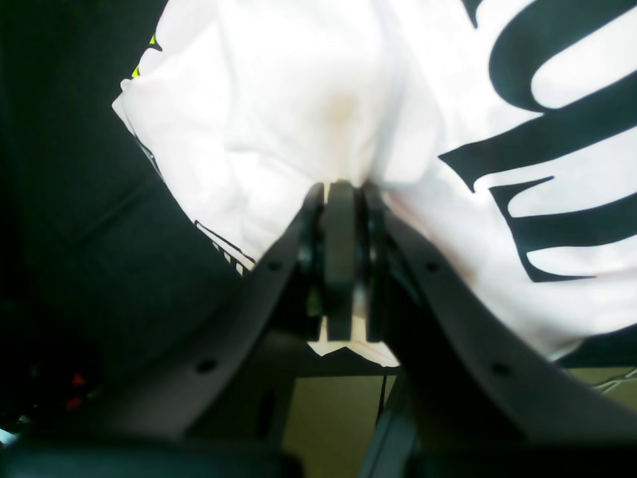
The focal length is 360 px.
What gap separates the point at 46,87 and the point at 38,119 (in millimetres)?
33

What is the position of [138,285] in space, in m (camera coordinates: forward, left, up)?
(0.347, 0.162, -0.043)

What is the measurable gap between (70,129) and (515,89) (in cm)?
30.0

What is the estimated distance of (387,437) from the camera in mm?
302

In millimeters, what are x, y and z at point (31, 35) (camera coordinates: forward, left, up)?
(255, 188, 134)

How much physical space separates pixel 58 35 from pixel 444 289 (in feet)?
0.951

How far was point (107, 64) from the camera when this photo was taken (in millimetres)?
236

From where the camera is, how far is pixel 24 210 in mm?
371

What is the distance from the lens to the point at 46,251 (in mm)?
396

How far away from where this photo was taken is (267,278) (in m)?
0.083

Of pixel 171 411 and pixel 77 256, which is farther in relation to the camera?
pixel 77 256

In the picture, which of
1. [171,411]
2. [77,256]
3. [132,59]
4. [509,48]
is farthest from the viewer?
[77,256]

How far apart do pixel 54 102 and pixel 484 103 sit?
295 mm

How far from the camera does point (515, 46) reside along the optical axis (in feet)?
0.385

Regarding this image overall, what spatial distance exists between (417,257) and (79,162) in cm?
30.3

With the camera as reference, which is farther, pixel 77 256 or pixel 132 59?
pixel 77 256

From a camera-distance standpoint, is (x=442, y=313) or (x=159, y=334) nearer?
(x=442, y=313)

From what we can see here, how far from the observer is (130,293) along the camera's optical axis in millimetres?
362

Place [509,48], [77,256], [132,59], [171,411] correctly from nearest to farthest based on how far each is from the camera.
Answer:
[171,411] < [509,48] < [132,59] < [77,256]

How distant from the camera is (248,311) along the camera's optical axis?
0.243 ft

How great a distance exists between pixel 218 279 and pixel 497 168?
0.221 metres

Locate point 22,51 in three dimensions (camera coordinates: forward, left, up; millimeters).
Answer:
(267, 202, 129)

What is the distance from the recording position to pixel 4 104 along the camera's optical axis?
0.306m
